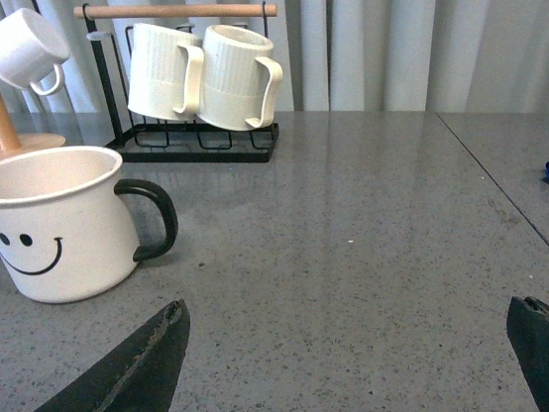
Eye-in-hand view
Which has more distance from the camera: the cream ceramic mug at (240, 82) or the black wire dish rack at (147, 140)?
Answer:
The black wire dish rack
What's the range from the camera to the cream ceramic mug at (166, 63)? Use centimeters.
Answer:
About 43.4 centimetres
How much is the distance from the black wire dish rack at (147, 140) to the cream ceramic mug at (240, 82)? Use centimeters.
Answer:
About 22.8 centimetres
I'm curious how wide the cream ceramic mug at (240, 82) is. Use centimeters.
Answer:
About 9.0 centimetres
